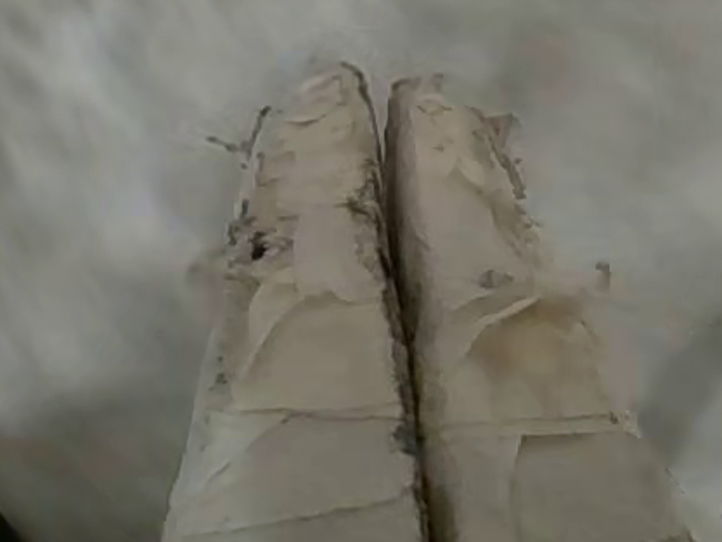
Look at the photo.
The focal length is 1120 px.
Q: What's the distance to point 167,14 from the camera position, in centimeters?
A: 44.3
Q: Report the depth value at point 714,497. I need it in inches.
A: 21.9
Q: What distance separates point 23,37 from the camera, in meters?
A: 0.450
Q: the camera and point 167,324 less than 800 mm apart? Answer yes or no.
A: Yes
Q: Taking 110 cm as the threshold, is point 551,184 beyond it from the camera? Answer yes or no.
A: No
